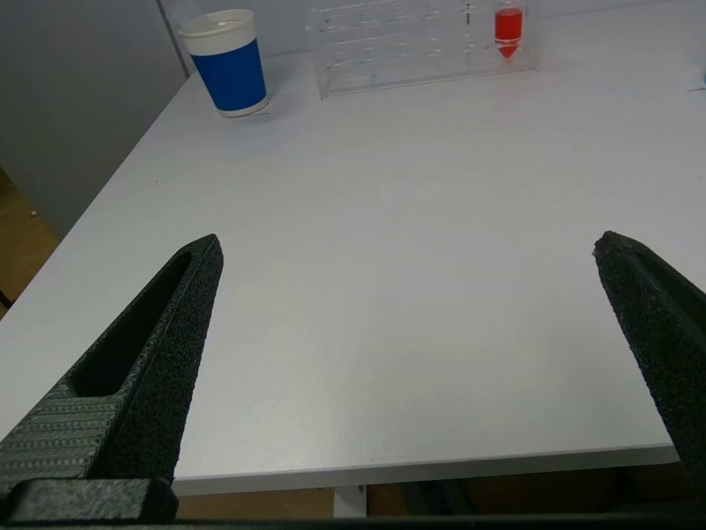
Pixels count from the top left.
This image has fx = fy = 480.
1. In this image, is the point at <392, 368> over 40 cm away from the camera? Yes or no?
No.
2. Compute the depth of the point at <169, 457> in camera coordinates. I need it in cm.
I'd say 8.9 cm.
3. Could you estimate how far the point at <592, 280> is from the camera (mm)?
About 276 mm.
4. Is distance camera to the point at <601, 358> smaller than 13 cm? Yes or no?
No.
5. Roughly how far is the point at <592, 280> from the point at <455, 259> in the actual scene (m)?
0.084 m
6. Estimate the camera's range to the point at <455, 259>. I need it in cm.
31.2 cm or so.
